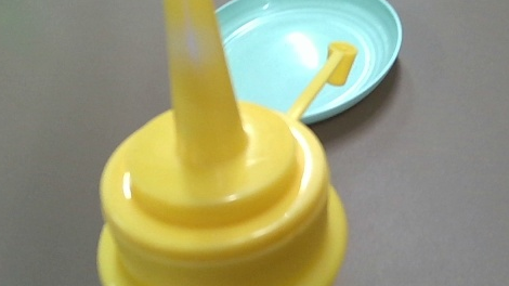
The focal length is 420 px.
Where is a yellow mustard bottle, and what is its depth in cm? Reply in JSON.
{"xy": [223, 241], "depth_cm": 8.0}
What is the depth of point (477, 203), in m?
0.273
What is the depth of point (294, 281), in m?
0.092
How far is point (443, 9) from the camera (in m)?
0.404
